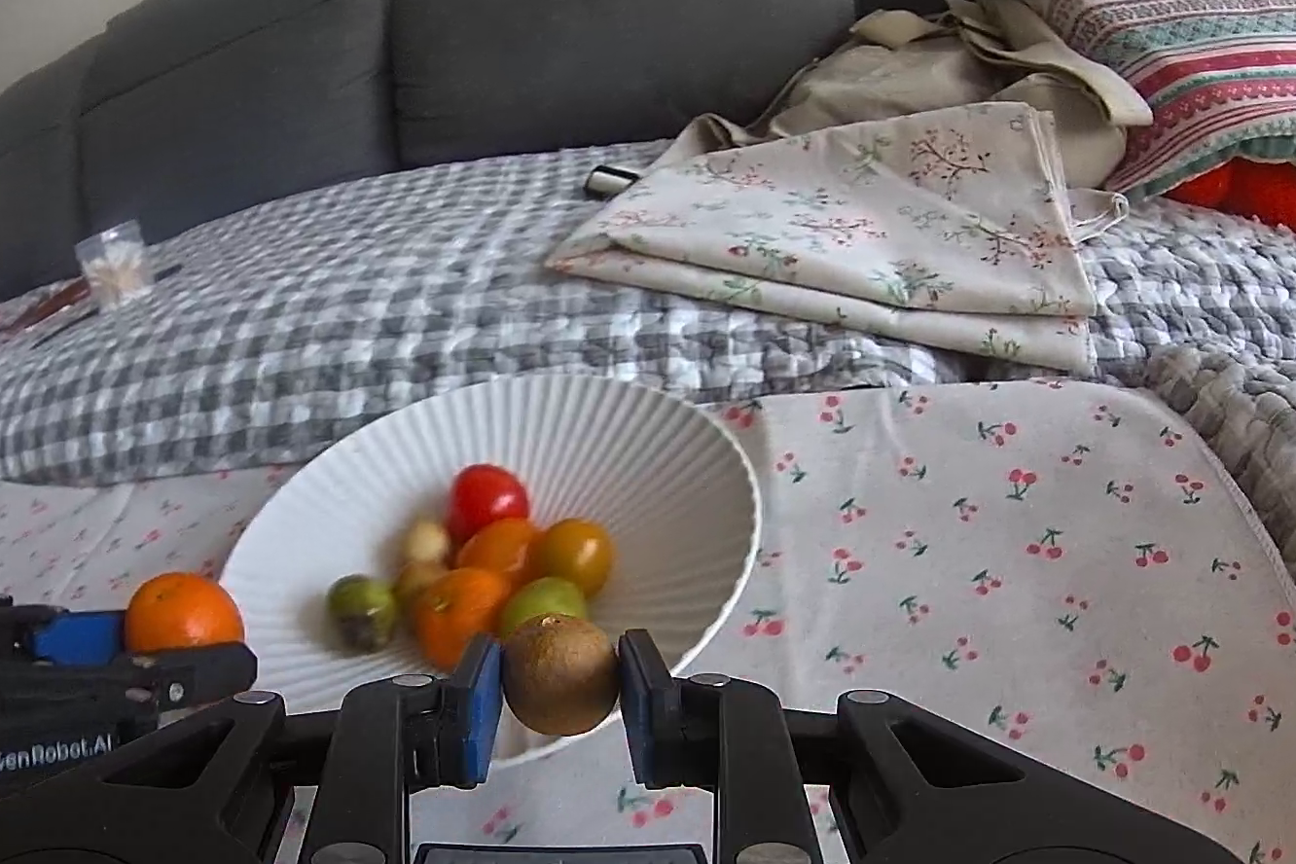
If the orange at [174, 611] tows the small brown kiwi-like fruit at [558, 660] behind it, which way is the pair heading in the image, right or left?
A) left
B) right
A
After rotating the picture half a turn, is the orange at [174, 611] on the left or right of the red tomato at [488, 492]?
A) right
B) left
A
